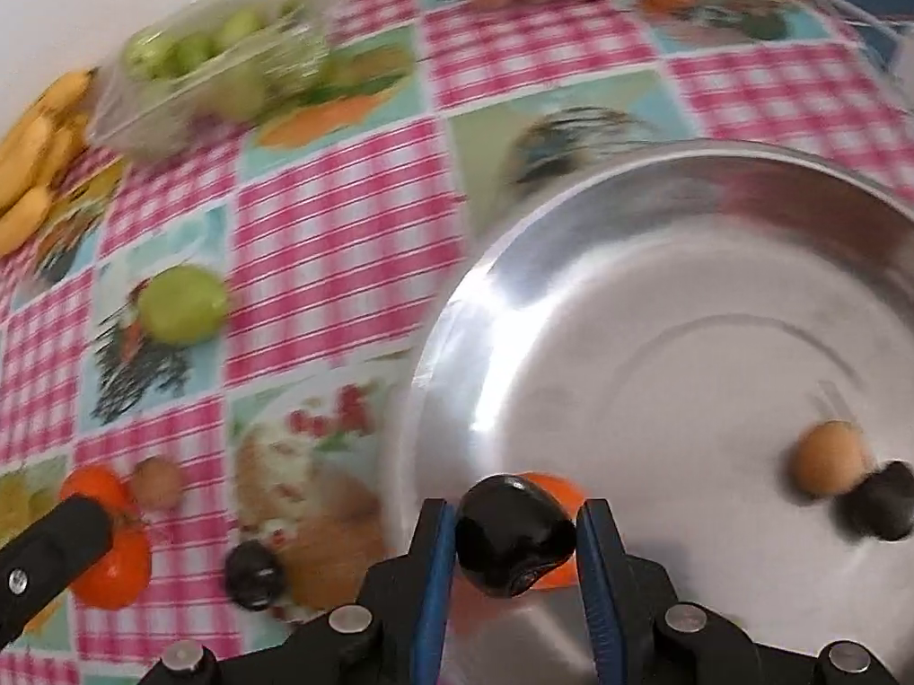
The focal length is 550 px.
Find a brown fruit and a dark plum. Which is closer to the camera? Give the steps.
Brown fruit: pixel (830, 460), depth ≈ 15.5 cm
Dark plum: pixel (513, 534), depth ≈ 11.9 cm
Comparison: 11.9 < 15.5
Closer to the camera: dark plum
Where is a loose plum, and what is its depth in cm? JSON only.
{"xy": [255, 574], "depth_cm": 17.8}
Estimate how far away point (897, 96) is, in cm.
22.4
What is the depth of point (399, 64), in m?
0.299
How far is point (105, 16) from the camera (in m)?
0.295
